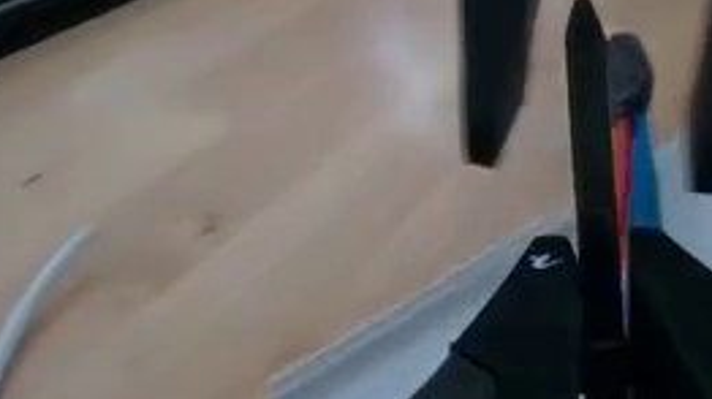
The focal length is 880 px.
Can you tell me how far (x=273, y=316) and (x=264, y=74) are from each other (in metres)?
0.148

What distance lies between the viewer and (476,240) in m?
0.265

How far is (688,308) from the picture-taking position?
0.078 meters

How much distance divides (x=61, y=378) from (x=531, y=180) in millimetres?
149

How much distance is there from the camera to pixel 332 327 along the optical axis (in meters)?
0.240

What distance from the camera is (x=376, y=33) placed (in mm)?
397

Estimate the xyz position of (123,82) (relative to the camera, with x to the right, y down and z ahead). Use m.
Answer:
(-0.091, -0.048, 0.372)

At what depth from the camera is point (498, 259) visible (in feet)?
0.839

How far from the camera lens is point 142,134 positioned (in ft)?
1.096

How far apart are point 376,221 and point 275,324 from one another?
0.051m

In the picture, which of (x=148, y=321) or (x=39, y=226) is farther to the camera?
(x=39, y=226)

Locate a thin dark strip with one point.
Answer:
[588,175]

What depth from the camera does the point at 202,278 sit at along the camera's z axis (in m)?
0.263

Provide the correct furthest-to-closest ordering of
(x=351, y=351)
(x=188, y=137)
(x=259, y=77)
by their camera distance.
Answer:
(x=259, y=77)
(x=188, y=137)
(x=351, y=351)

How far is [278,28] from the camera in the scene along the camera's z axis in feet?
1.342

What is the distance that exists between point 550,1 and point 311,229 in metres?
0.205

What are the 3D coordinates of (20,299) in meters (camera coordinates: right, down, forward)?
(-0.089, 0.026, 0.260)

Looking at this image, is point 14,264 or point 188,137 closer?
point 14,264
